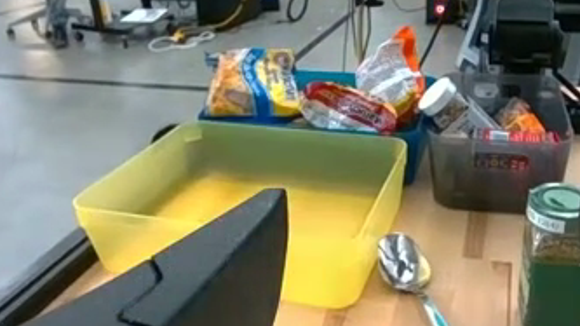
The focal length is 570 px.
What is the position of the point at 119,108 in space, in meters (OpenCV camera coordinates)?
(-0.932, -0.311, 3.322)

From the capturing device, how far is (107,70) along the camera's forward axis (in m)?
3.937

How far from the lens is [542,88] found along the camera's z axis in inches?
25.05

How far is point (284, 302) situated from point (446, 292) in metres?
0.128

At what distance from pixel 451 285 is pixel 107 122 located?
9.587 feet

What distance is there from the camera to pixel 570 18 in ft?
3.308

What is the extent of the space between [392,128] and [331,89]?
0.270ft

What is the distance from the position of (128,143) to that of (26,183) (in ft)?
1.531

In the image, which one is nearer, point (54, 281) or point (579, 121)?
point (54, 281)

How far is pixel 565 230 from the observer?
34.1 centimetres

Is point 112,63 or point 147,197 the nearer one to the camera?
point 147,197

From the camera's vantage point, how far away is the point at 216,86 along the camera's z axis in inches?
25.92

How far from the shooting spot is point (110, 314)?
0.067 m

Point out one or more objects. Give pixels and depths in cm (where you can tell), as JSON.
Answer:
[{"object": "empty yellow bin", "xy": [331, 239]}, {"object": "green-lidded spice jar", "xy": [554, 260], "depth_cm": 35.1}]

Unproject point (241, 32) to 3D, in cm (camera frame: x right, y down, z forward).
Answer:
(-36.7, -102.6, 445.9)

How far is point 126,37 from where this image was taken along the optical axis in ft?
15.080

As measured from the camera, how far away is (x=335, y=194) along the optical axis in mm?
602

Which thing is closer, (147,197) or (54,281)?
(54,281)
